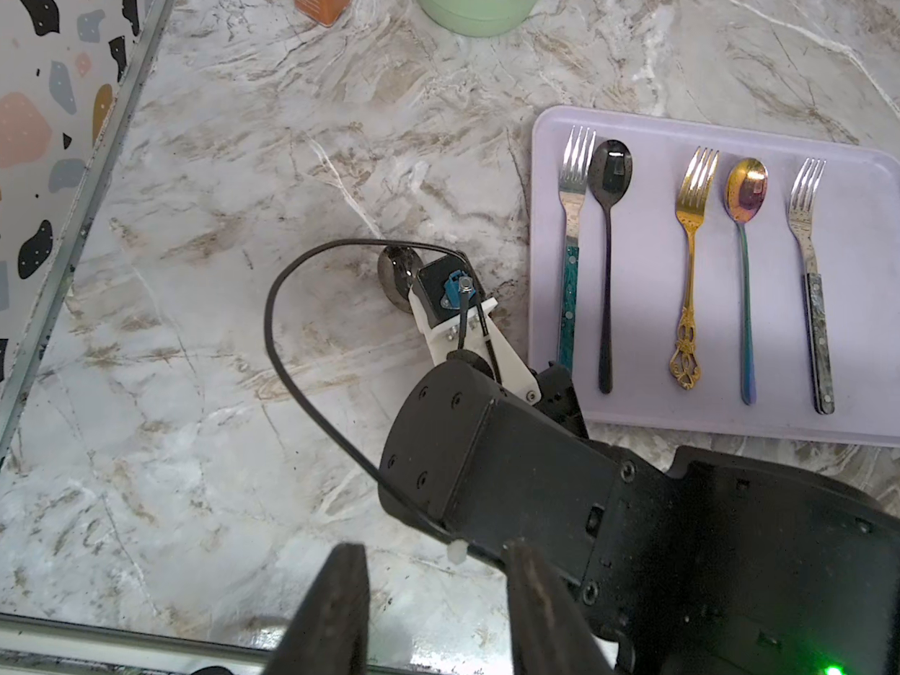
<question>By how much, and which way, is the spoon at 608,174 off to the side of the gripper? Roughly is fine.</question>
<answer>Right by 14 cm</answer>
<question>Am I, at my fingertips, closer than 20 cm to the teal-handled fork? Return a boolean.</question>
<answer>False</answer>
<question>Along the direction of approach, how far does the spoon at 608,174 lie ahead of the tips? Roughly is fine.</question>
<answer>35 cm</answer>
